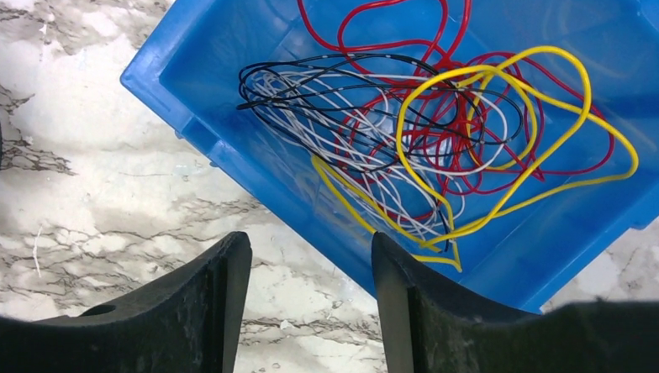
(1) Which is nearer to the camera, would you say: the surface at (614, 337) or the surface at (438, 323)? Use a full sentence.
Solution: In the comparison between the surface at (614, 337) and the surface at (438, 323), the closer to the camera is the surface at (614, 337).
(2) what is distance of the surface at (423, 215) to the camera
Use a full sentence.
Solution: Seen from the camera, the surface at (423, 215) lies at a depth of 24.7 cm.
(3) between the surface at (125, 99) and the surface at (183, 370) which is further from camera
Use a full sentence.
Solution: Of the surface at (125, 99) and the surface at (183, 370), the one with the larger depth is the surface at (125, 99).
(4) What's the camera depth reading for the surface at (255, 115)? Tell me briefly.
Solution: The depth of the surface at (255, 115) is 21.5 cm.
(5) Compute the depth of the surface at (559, 108) in camera coordinates. Tell me briefly.
Solution: The surface at (559, 108) is at a depth of 22.1 cm.
(6) Work out how far the surface at (614, 337) is from the surface at (125, 99). Use a full sentence.
Solution: Between the surface at (614, 337) and the surface at (125, 99), the distance is 27.7 cm.
